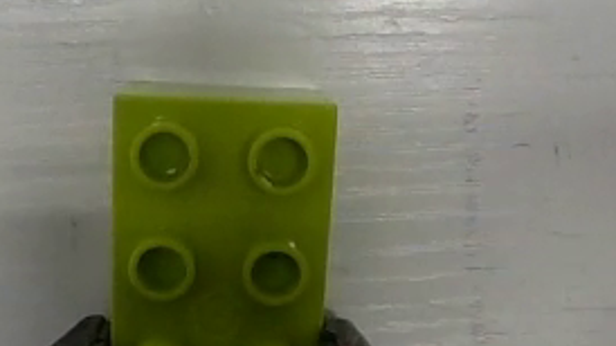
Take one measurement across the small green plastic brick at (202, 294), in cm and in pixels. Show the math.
True size ≈ 3.1 cm
Edges: (114, 292), (323, 297)
Size in the image = √((323 - 114)² + (297 - 292)²) = 209 px
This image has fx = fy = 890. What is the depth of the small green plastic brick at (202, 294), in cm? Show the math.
Distance = focal length · true size / size in the image = 890 · 3.1 / 209 = 13.2 cm
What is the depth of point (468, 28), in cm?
13.9
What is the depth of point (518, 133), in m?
0.143
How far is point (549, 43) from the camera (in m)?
0.140
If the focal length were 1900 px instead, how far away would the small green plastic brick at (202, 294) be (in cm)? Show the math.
Distance = focal length · true size / size in the image = 1900 · 3.1 / 209 = 28.2 cm
